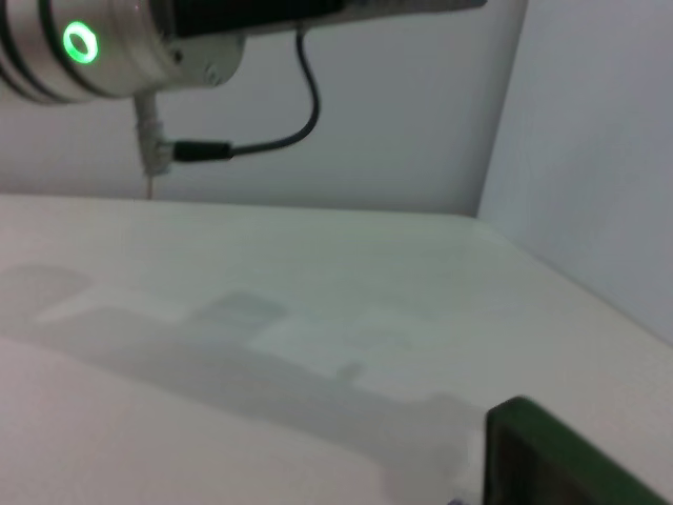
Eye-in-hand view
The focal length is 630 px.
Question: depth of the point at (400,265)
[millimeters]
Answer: 546 millimeters

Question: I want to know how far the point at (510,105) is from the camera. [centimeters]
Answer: 66.8 centimeters

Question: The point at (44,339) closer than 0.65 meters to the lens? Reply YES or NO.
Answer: YES

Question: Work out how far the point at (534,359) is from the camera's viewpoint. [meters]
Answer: 0.427 meters

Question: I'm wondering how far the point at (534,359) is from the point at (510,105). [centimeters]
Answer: 33.4 centimeters

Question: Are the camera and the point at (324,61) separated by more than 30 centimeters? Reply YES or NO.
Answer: YES

